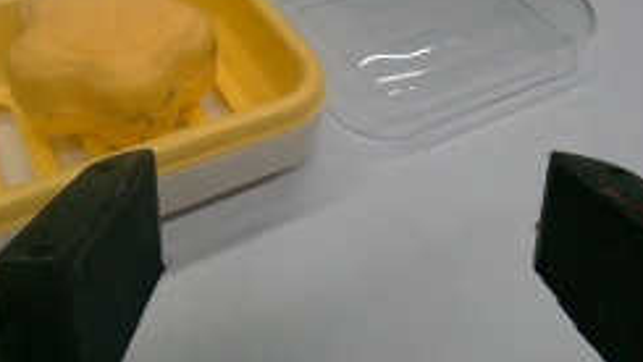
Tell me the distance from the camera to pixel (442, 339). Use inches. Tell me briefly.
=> The image puts pixel (442, 339) at a depth of 6.7 inches.
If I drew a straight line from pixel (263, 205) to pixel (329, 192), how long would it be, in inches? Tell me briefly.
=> Pixel (263, 205) and pixel (329, 192) are 0.9 inches apart.
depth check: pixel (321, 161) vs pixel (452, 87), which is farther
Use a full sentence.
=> Of pixel (321, 161) and pixel (452, 87), the more distant from the viewpoint is pixel (452, 87).
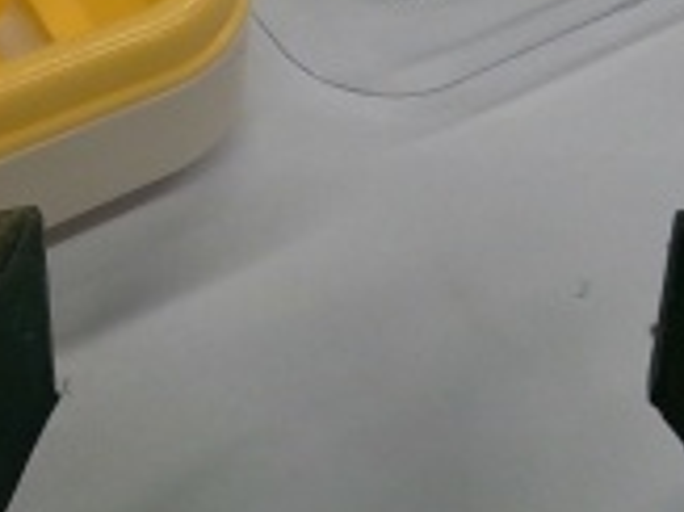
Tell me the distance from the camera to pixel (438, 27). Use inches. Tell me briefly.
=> The image puts pixel (438, 27) at a depth of 6.8 inches.
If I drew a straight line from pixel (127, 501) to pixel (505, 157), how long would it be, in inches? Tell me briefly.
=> Pixel (127, 501) and pixel (505, 157) are 3.3 inches apart.
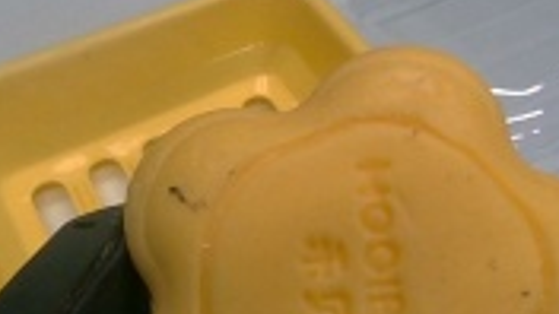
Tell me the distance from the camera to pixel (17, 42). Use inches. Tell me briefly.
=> The image puts pixel (17, 42) at a depth of 10.1 inches.
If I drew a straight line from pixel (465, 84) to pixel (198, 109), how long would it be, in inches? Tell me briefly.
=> Pixel (465, 84) and pixel (198, 109) are 6.1 inches apart.
